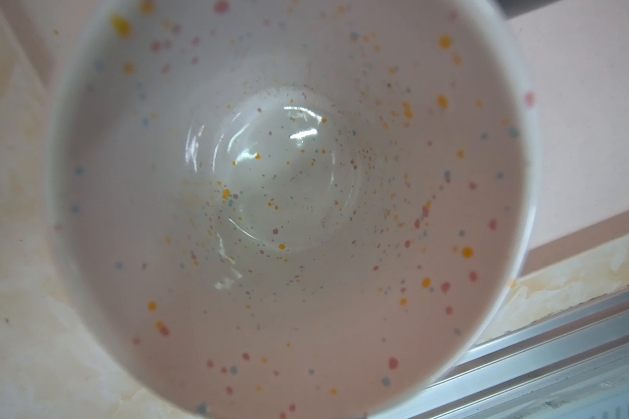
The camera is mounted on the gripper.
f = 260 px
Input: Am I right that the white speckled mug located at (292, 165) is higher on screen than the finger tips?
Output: yes
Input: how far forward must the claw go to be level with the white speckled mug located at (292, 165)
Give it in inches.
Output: 2.3
